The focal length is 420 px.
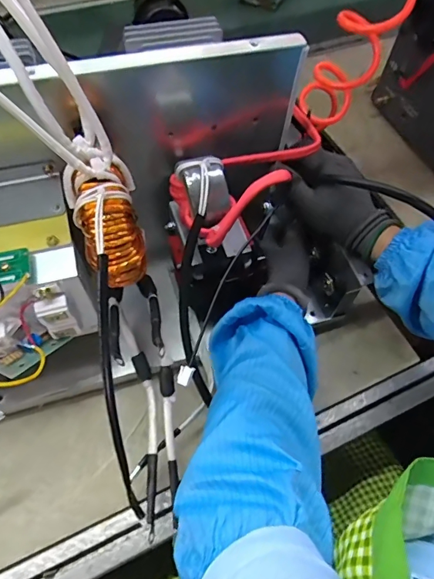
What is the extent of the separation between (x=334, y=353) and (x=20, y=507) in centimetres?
37.8

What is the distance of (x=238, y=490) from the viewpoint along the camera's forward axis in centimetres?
28.4

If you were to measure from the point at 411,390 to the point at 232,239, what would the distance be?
27.8 cm

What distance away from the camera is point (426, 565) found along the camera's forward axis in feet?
0.759

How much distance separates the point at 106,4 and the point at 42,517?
0.997 m

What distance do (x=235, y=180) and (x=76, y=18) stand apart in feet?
2.509

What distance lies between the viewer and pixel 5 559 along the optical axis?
408 mm

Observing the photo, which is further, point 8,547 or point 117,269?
point 8,547

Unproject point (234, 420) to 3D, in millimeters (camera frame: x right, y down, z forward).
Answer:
(14, 100, 325)

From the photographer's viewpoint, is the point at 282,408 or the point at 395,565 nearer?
the point at 395,565

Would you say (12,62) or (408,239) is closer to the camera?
(12,62)

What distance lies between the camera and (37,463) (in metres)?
0.454

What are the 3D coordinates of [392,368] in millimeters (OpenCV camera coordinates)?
(215, 97, 516)

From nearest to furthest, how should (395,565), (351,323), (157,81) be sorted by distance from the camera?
(395,565)
(157,81)
(351,323)

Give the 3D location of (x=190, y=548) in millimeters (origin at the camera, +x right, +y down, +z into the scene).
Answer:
(-16, 162, 270)

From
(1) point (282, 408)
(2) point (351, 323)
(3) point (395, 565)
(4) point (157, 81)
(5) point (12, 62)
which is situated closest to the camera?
(3) point (395, 565)

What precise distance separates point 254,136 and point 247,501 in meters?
0.377

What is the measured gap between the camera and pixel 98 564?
1.352 feet

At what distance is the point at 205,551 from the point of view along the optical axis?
257mm

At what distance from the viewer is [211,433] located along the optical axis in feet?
1.063

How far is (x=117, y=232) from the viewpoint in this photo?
0.334m

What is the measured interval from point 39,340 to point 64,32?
87.8 cm

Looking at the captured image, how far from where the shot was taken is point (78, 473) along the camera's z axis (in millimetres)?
451
